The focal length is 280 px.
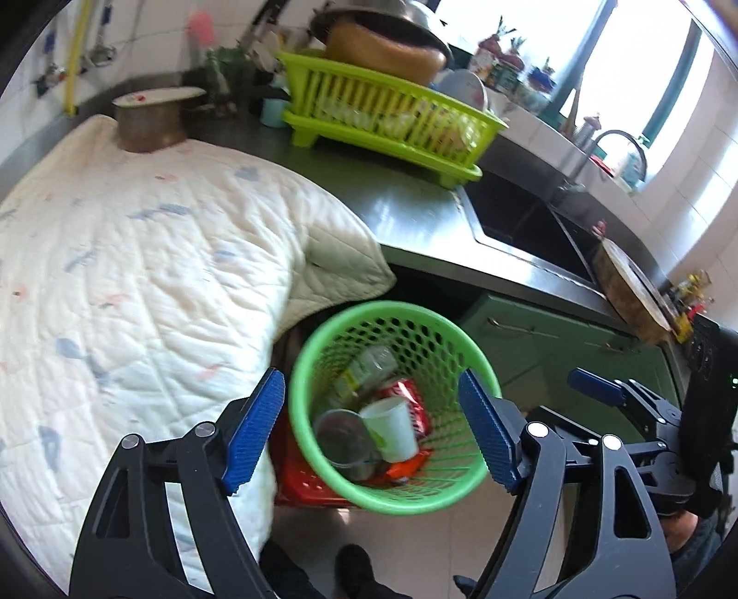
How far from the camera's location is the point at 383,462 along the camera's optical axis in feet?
1.26

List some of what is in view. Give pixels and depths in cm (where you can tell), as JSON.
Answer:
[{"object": "green cabinet doors", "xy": [544, 340], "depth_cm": 56.4}, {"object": "dark sink", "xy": [520, 221], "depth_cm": 84.9}, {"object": "metal pot", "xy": [146, 120]}, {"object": "lime dish rack", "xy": [392, 120], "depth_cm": 42.5}, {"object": "green plastic basket", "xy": [324, 469], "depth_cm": 23.2}, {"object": "white quilted cloth", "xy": [139, 299], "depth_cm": 19.7}]

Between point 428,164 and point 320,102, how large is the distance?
0.741 feet

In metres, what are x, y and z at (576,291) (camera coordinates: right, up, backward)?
(0.430, 0.014, -0.485)

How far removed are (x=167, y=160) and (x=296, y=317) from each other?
1.147 ft

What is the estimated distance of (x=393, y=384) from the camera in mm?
432

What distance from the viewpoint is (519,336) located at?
1.777 feet

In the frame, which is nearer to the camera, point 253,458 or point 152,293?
point 253,458

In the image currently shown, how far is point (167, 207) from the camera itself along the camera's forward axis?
27.0cm

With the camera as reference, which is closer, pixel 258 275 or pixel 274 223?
pixel 258 275

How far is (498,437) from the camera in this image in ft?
0.24

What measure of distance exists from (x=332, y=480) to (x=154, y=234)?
0.32 m

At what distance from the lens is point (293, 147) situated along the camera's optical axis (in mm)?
455

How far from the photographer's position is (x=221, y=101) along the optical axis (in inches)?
13.68

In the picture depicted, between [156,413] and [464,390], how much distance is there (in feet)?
0.68

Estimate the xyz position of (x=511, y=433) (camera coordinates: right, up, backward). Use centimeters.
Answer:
(4.3, -4.1, -7.2)

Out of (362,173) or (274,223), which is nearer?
(274,223)

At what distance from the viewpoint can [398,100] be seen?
15.34 inches
